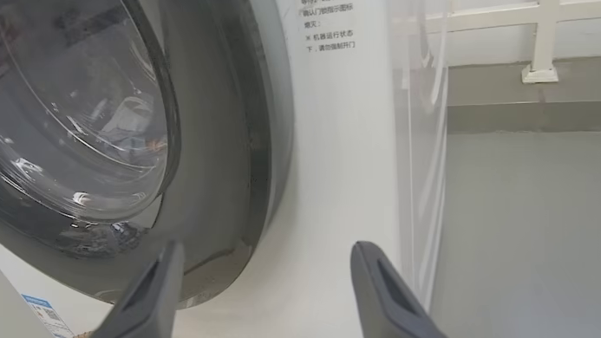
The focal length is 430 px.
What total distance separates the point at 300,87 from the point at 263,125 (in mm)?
39

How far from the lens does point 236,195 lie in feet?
0.866

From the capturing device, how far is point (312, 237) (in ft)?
1.038

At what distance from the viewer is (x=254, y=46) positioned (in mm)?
216

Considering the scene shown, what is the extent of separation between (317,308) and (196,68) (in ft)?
0.743

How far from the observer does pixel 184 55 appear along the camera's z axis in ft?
0.765

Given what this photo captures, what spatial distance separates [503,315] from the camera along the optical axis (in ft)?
1.817

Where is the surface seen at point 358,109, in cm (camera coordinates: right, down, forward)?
(3.3, -3.4, 25.2)

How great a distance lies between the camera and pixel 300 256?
0.332 meters

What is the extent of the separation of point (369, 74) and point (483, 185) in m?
0.618

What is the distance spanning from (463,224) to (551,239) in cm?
11.9

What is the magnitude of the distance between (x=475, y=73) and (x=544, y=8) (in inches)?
7.12

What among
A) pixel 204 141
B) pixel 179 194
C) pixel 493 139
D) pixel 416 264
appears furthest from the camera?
pixel 493 139

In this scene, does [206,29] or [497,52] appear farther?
[497,52]

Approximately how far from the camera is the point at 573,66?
95.0 centimetres

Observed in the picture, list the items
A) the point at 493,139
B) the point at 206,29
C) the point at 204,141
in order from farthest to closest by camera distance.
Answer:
the point at 493,139 > the point at 204,141 > the point at 206,29

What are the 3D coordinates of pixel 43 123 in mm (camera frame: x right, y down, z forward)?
(-275, -49, 428)

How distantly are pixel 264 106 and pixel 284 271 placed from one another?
17.0 centimetres

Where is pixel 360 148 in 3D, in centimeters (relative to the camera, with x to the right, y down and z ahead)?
(3.6, -1.2, 26.5)

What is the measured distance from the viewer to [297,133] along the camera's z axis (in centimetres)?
27.4

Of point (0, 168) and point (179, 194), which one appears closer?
point (179, 194)

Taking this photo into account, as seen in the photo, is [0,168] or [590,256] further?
[590,256]

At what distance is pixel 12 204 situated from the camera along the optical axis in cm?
40.3
